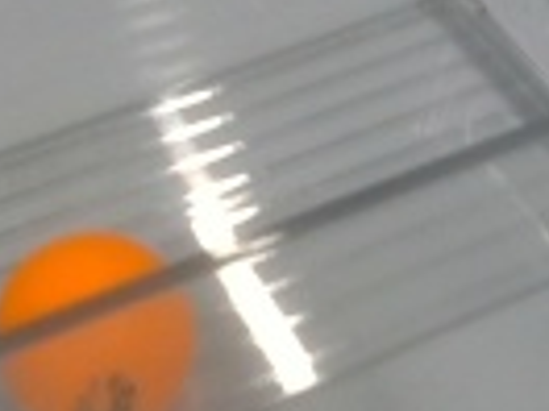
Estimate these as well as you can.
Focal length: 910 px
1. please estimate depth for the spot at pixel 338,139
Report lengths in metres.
I'd estimate 0.239 m.
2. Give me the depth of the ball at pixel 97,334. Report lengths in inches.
Roughly 5.3 in from the viewpoint.
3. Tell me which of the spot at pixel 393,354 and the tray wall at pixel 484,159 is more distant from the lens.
The spot at pixel 393,354 is the more distant one.
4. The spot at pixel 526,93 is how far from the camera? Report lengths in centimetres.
Estimated at 25.0 cm.
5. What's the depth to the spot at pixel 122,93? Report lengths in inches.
Depth: 9.5 in.
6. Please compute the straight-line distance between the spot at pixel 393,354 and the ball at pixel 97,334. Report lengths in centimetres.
Somewhere around 9.3 cm.
